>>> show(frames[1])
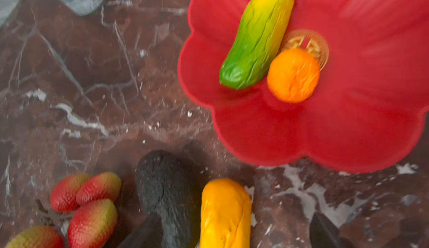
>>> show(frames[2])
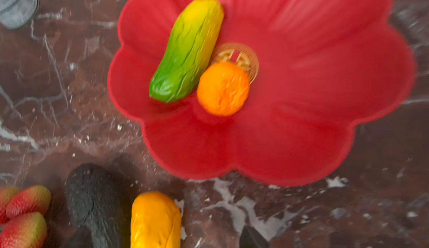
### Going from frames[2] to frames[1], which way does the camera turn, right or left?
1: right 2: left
2

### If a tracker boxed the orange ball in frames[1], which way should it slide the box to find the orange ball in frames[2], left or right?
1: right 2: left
2

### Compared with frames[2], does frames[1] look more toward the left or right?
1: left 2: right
1

